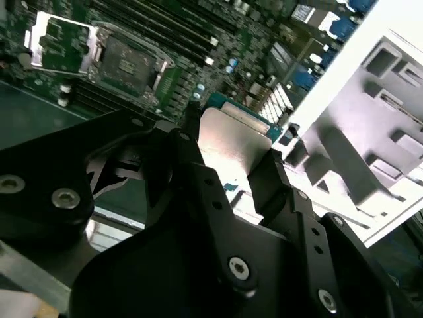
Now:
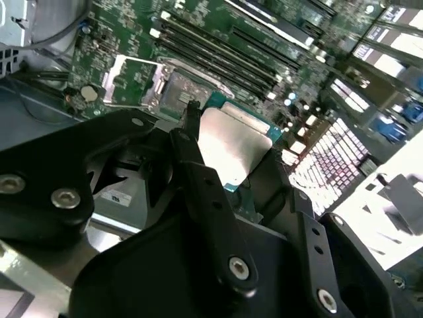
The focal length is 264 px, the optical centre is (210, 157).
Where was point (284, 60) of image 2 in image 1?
[222, 24]
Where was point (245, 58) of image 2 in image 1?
[181, 22]
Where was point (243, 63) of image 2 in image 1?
[180, 27]
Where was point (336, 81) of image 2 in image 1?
[275, 44]
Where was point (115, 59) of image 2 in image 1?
[38, 17]
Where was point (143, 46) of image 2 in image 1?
[75, 8]
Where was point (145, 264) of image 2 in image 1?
on the gripper
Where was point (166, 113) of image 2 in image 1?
[108, 83]
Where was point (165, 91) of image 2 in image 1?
[104, 59]
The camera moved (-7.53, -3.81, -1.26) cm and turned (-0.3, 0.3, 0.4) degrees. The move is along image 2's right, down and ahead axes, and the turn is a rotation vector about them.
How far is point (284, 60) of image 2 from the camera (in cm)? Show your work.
Same point in image 1: (222, 24)
Lens distortion: small
Corrected for the turn = (222, 24) rotated by (0.3, -0.3, -0.4) degrees = (220, 22)
Shift in x = 220 - 284 = -64 px
Pixels from centre = 220 - 210 = 10 px
Depth = (focal length * move right - pixels from centre * move ahead) / shift = (264 * (-7.53) - 10 * (-1.26)) / (-64) = (-1987.92 - (-12.6)) / (-64) = -1975.32 / (-64) = 30.9 cm
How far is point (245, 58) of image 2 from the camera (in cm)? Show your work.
Same point in image 1: (181, 22)
Lens distortion: small
Corrected for the turn = (181, 22) rotated by (0.3, -0.3, -0.4) degrees = (179, 20)
Shift in x = 179 - 245 = -66 px
Pixels from centre = 179 - 210 = -31 px
Depth = (focal length * move right - pixels from centre * move ahead) / shift = (264 * (-7.53) - (-31) * (-1.26)) / (-66) = (-1987.92 - 39.06) / (-66) = -2026.98 / (-66) = 30.7 cm
